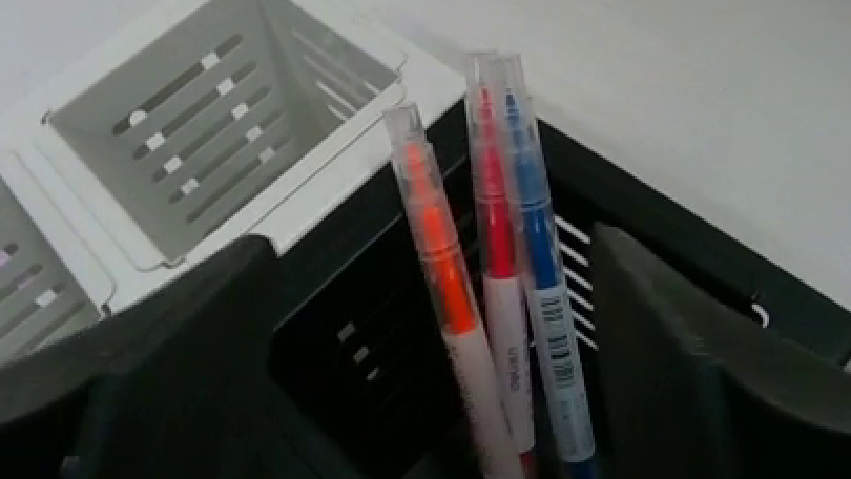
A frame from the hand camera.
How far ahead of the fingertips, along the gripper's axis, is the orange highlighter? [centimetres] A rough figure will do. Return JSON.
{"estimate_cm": 3}
